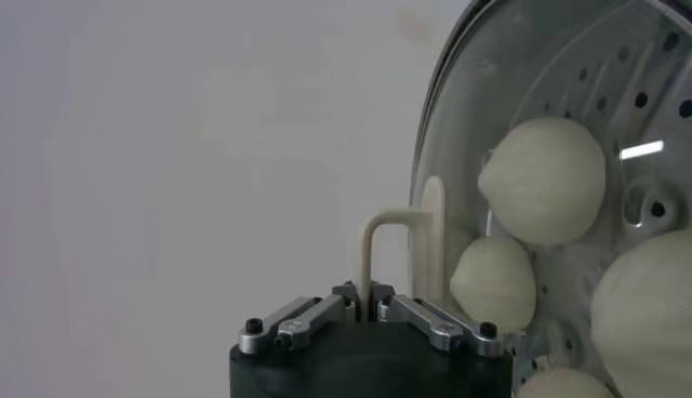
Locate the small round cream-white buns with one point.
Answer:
(545, 180)

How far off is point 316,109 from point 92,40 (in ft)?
1.086

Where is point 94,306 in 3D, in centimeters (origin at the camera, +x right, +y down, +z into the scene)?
(-35.1, 14.7, 48.7)

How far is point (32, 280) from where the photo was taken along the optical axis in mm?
480

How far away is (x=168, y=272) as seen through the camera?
50.8cm

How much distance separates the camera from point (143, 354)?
49.6 centimetres

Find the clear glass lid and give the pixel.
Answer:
(443,162)

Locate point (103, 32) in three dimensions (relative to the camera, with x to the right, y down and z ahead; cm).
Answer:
(-34.8, -23.8, 50.1)

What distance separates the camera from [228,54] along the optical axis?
51.0 centimetres

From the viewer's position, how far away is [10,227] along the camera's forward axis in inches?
18.94

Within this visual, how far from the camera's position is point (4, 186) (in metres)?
0.483

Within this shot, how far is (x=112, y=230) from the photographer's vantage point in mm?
493

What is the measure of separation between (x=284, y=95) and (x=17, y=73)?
1.210 ft

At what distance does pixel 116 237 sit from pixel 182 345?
0.178 m

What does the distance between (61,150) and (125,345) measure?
28.6 cm

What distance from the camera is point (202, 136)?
1.656 ft
